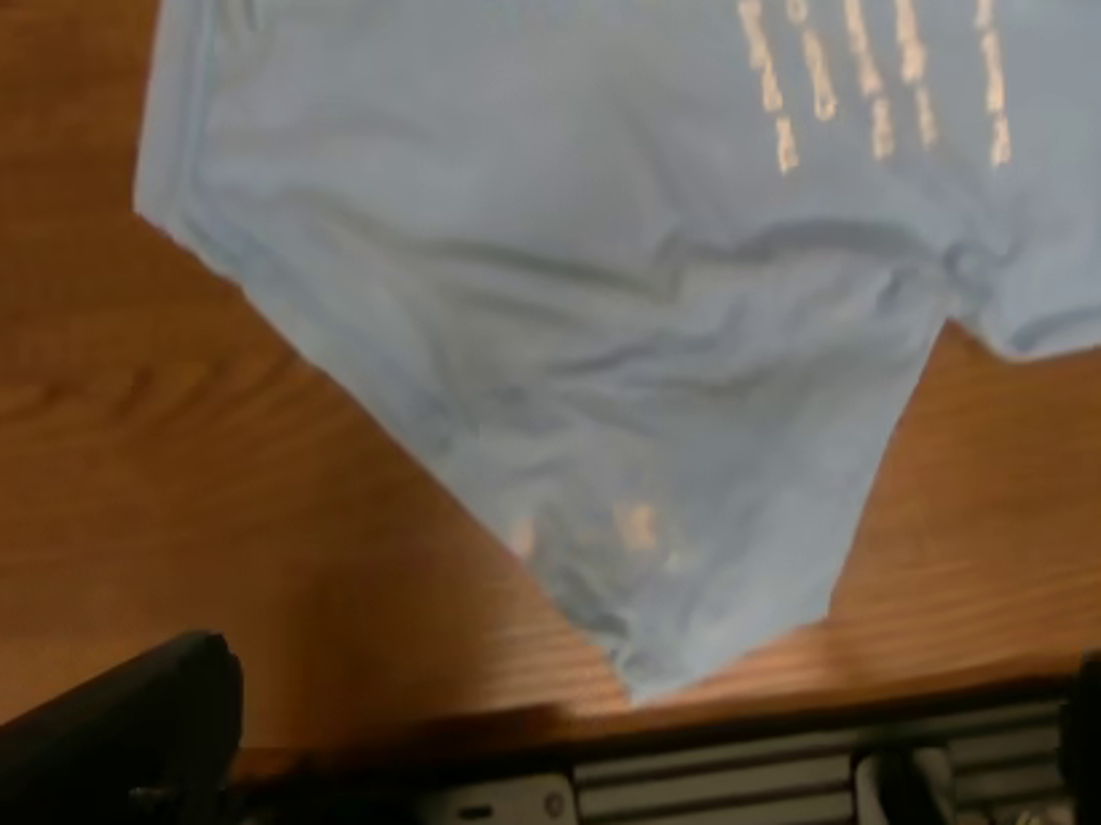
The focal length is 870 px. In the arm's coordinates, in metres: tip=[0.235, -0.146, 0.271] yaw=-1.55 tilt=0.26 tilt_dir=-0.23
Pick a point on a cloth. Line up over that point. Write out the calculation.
Cloth: at (609, 148)
Where the gripper would land: (613, 319)
Gap right in the image ≈ -0.002 m
Gap up in the image ≈ 0.070 m
Image right, in the arm's axes = (cos(yaw), sin(yaw)) = (cos(-1.55), sin(-1.55)) = (0.021, -1.000)
Image up, in the arm's axes = (-sin(yaw), cos(yaw)) = (1.000, 0.021)
Move = gap right × image right + gap up × image up = -0.002 × (0.021, -1.000) + 0.070 × (1.000, 0.021) = (0.070, 0.003) m
New position = tip + move = (0.235, -0.146) + (0.070, 0.003) = (0.305, -0.143) m
Length of the move = √(0.070² + 0.003²) = 0.070 m
Lined up to begin with (within 0.02 m)? 0.070 ≥ 0.02, so no
